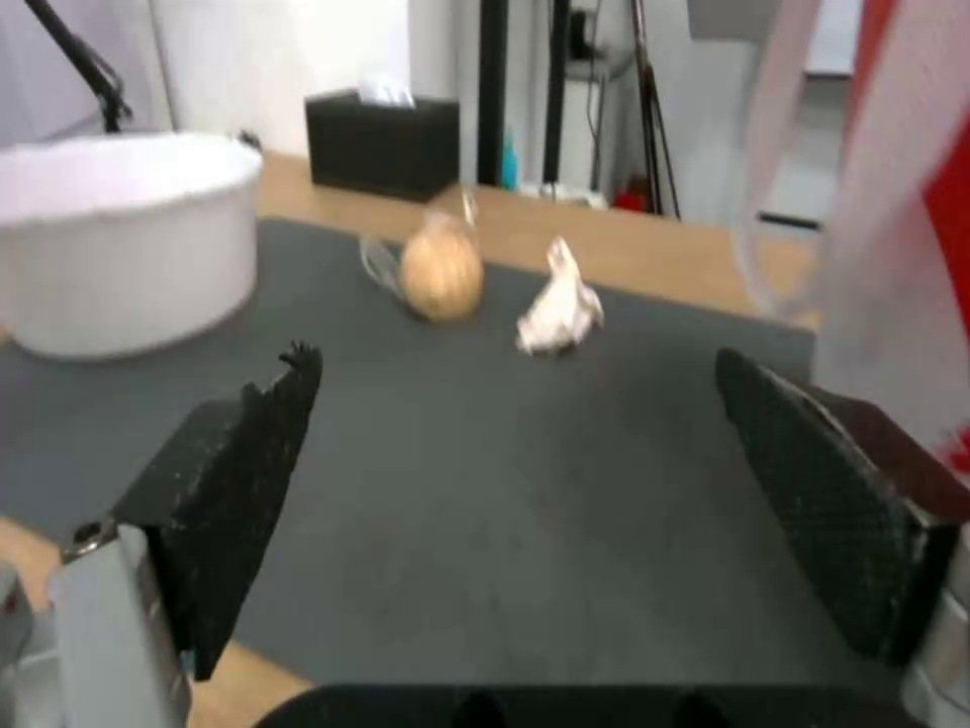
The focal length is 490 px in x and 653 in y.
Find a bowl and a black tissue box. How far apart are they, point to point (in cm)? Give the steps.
Bowl: pixel (122, 244), depth: about 34.9 cm
Black tissue box: pixel (383, 143), depth: about 70.3 cm
Offset in the image plane: about 20.5 cm
Depth offset = 70.3 - 34.9 = 35.4 cm
Straight-line distance = sqrt(offset in the image plane^2 + depth offset^2) = sqrt(20.5^2 + 35.4^2) = 40.9 cm
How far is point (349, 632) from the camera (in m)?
0.236
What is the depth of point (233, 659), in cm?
22.5
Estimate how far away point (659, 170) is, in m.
2.764
